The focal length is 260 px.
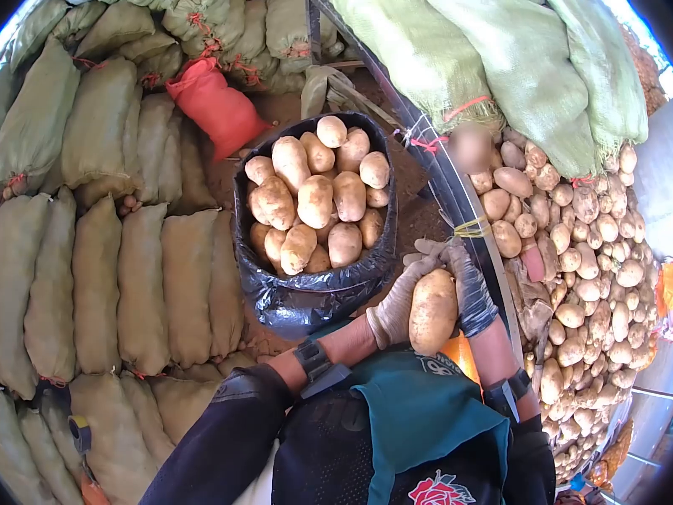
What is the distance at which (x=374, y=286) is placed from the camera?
60.8 centimetres

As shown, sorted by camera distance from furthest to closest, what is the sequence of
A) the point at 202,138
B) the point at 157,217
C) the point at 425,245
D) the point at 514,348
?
the point at 202,138
the point at 157,217
the point at 514,348
the point at 425,245

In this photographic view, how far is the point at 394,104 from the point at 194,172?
111.7 cm

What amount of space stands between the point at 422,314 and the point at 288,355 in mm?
185

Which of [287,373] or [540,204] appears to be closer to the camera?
[287,373]

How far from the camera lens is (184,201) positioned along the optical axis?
1160 millimetres

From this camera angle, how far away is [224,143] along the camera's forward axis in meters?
1.181

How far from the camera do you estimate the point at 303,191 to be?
1.722ft

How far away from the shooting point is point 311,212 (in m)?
0.523

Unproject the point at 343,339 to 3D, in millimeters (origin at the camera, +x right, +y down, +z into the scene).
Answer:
(11, 116, 332)

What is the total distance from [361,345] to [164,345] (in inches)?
33.95

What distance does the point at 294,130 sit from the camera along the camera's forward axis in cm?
58.9

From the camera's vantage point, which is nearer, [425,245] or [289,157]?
[425,245]

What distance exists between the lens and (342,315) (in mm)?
589

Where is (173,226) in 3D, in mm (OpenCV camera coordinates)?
(-686, -114, 934)

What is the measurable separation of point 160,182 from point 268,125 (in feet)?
2.245

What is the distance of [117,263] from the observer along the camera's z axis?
0.752m

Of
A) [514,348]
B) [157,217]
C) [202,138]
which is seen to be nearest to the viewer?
[514,348]

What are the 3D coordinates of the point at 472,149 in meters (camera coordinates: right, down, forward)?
(0.273, -0.207, 0.436)

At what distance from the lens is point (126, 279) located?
0.756m

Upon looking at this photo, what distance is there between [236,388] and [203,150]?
56.85 inches

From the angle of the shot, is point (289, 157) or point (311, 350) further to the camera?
point (289, 157)

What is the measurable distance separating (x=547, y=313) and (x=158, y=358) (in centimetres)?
123.8
